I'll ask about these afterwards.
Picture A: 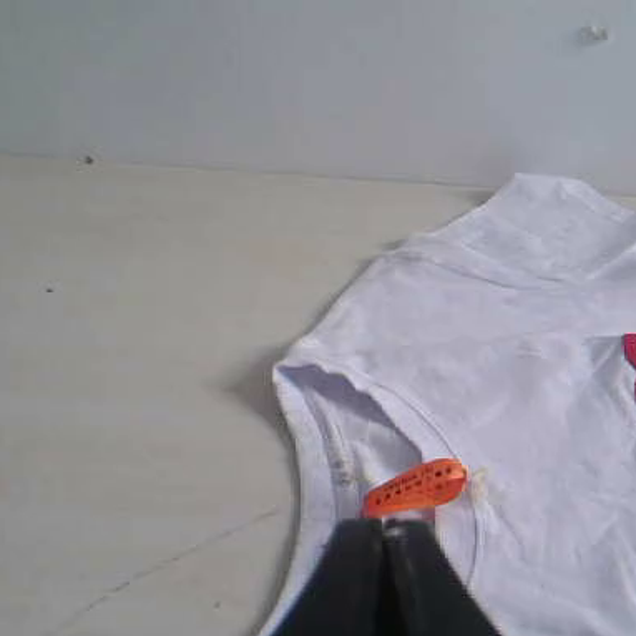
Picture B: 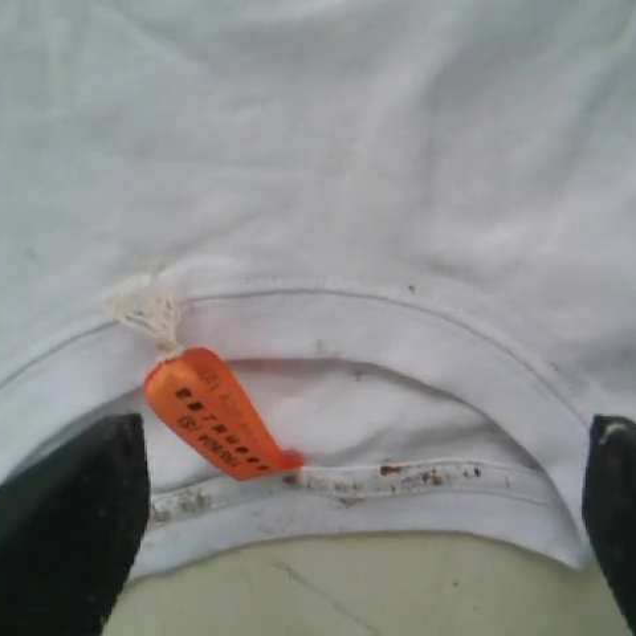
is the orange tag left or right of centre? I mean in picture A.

right

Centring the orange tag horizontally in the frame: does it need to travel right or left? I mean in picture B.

right

